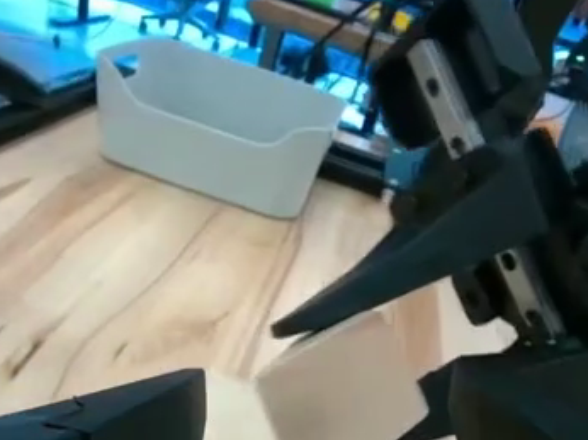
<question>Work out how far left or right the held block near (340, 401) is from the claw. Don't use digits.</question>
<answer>Right: four millimetres</answer>
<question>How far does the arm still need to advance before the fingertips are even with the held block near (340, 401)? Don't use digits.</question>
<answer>Nine millimetres</answer>
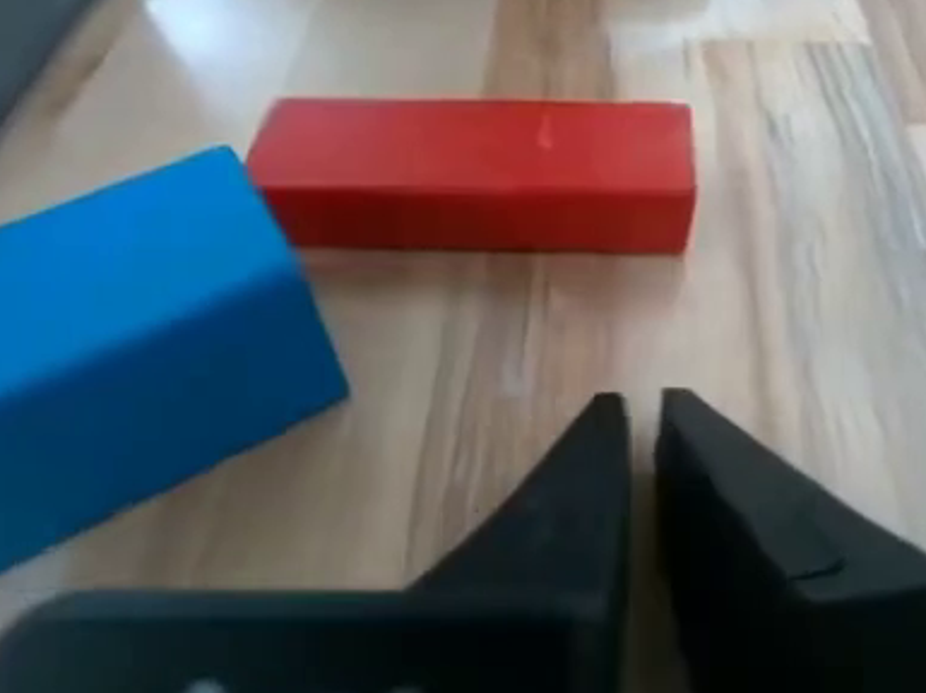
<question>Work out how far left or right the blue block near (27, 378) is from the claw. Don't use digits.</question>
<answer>Left: seventy-one millimetres</answer>
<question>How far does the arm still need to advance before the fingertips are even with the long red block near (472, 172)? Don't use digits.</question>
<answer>Twenty-nine millimetres</answer>
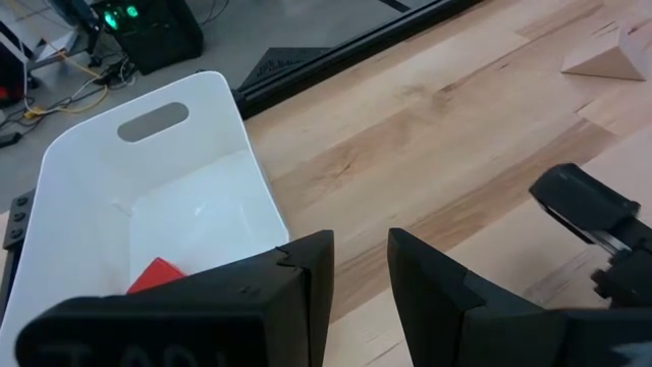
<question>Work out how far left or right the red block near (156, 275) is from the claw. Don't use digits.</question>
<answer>Left: one hundred twenty-seven millimetres</answer>
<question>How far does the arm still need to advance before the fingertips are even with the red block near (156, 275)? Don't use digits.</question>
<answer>Ninety millimetres</answer>
